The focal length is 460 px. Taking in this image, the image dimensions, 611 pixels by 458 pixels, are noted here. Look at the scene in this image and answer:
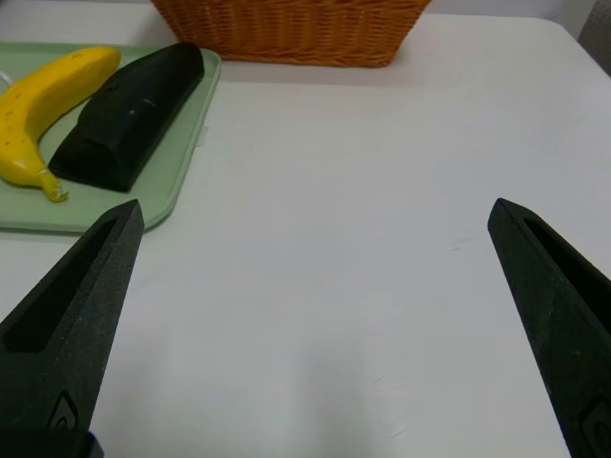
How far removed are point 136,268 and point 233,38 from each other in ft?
0.918

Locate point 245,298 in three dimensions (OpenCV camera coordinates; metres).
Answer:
(-0.035, 0.041, 0.266)

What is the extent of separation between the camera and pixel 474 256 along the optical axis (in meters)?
0.300

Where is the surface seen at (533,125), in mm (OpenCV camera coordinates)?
(199, -91, 413)

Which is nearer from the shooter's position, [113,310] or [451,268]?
[113,310]

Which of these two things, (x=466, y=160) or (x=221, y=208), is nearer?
(x=221, y=208)

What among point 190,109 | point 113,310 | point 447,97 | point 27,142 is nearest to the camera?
point 113,310

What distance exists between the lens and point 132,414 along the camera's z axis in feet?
0.705

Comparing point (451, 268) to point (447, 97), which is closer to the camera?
point (451, 268)

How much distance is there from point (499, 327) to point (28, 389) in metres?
0.252

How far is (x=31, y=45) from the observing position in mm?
453

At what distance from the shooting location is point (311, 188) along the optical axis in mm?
337

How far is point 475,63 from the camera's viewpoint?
49.3 centimetres

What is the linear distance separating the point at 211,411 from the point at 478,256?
7.51 inches

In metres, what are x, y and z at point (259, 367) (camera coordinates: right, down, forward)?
(-0.024, 0.073, 0.237)

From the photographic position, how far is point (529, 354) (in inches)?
9.96

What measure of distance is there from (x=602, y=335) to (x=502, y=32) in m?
0.567

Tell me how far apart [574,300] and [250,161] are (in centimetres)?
29.2

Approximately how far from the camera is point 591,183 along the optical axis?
14.22 inches

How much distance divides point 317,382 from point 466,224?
0.158 m

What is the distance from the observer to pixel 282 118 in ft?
1.308

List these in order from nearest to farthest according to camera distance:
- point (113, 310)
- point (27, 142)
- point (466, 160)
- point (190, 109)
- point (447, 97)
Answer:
point (113, 310) < point (27, 142) < point (466, 160) < point (190, 109) < point (447, 97)

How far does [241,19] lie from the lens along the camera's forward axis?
431 mm
